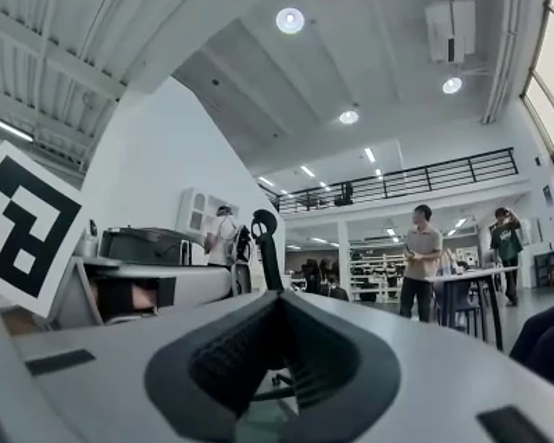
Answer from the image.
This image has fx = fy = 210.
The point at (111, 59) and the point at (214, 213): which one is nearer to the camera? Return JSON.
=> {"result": "point at (111, 59)"}
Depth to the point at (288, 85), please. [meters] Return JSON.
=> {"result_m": 5.42}
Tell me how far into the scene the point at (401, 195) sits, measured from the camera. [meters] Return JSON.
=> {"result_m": 5.39}
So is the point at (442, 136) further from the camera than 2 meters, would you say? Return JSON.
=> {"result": true}
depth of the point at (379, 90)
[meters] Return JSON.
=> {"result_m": 5.19}
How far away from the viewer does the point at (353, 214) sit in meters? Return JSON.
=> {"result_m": 6.05}
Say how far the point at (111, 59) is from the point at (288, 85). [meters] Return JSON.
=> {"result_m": 5.13}
